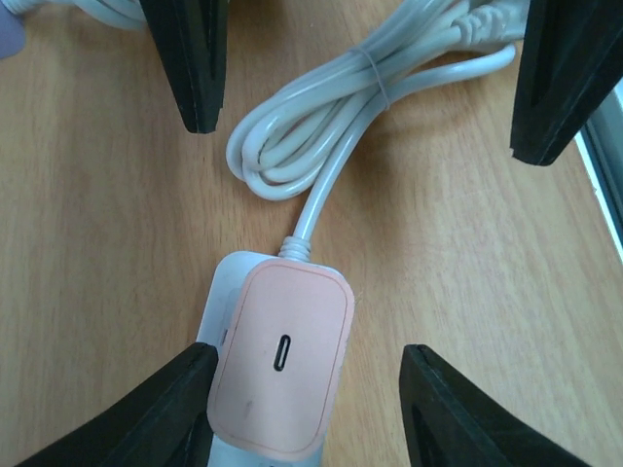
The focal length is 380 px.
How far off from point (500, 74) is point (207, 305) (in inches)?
7.11

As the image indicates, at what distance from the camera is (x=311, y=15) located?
208 mm

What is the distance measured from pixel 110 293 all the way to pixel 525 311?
17.7 cm

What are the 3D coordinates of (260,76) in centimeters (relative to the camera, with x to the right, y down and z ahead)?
(-2.5, -8.0, 19.7)

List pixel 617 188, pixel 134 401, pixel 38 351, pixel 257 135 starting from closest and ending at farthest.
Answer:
pixel 134 401, pixel 257 135, pixel 38 351, pixel 617 188

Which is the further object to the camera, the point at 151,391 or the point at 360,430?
the point at 360,430

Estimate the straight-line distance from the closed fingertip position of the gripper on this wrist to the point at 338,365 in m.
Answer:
0.012

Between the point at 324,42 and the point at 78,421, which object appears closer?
the point at 78,421

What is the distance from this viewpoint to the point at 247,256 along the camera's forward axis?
0.449 feet

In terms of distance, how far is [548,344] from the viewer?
0.502ft

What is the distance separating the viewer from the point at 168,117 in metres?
0.192

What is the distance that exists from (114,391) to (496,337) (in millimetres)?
157

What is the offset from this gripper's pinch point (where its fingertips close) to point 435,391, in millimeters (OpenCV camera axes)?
(24, -3, -22)

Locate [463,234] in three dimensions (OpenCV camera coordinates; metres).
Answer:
(0.069, 0.002, 0.168)

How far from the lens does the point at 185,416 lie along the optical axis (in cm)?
7.8

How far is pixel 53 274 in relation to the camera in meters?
0.169

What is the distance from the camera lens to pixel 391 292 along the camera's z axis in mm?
162

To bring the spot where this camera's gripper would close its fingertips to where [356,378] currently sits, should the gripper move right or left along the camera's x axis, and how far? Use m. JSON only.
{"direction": "right", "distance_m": 0.019}

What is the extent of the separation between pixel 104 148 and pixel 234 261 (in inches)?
4.10

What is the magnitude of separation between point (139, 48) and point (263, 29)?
0.068 meters

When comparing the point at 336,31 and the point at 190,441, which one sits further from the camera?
the point at 336,31

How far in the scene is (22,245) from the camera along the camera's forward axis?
6.84 inches

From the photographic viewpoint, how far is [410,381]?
0.089 metres

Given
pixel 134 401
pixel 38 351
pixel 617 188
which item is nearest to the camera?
pixel 134 401

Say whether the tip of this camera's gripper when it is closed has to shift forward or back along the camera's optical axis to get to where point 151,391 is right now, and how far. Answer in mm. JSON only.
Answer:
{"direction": "back", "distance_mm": 29}

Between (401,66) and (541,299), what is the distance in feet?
0.375

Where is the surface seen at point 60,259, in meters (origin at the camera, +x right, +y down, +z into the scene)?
(-0.112, 0.013, 0.171)
